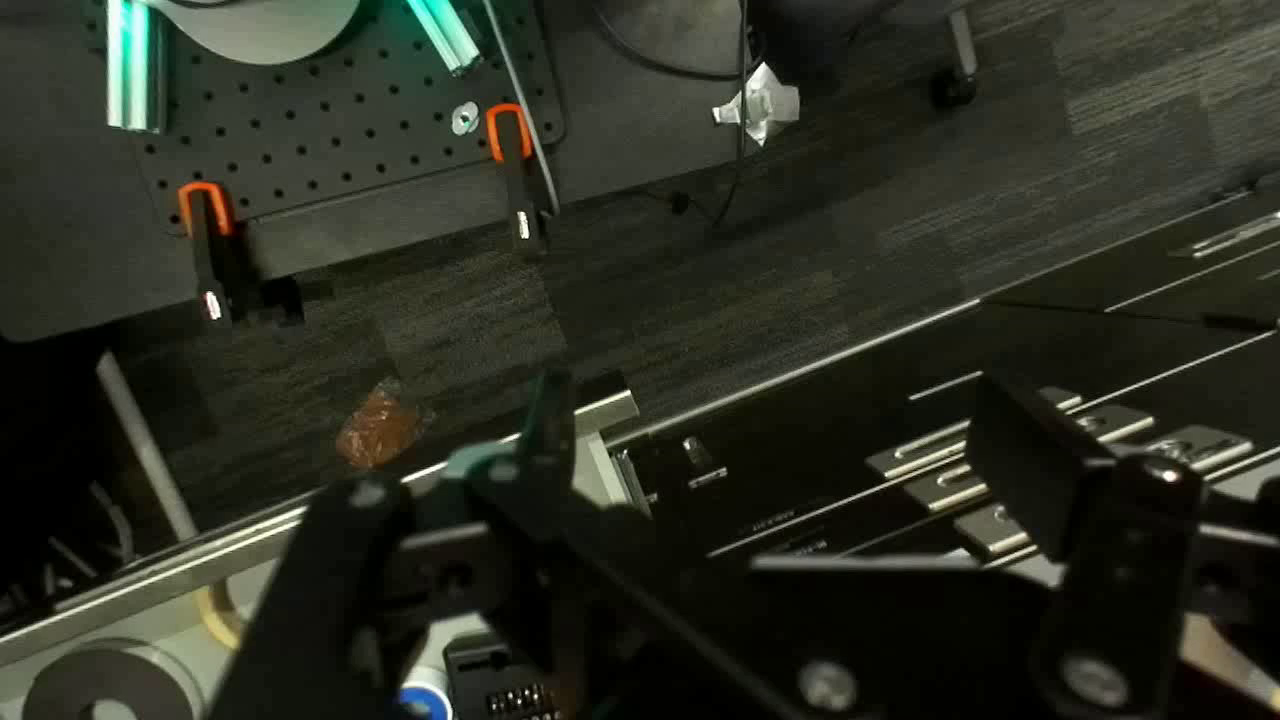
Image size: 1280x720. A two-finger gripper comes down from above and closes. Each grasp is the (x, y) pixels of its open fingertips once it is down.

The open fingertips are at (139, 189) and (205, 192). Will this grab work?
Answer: No

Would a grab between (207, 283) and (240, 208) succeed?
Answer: No

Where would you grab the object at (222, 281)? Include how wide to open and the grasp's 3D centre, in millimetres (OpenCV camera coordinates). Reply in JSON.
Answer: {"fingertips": [[178, 256], [277, 262]], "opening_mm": 72, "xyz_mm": [-307, -77, 542]}

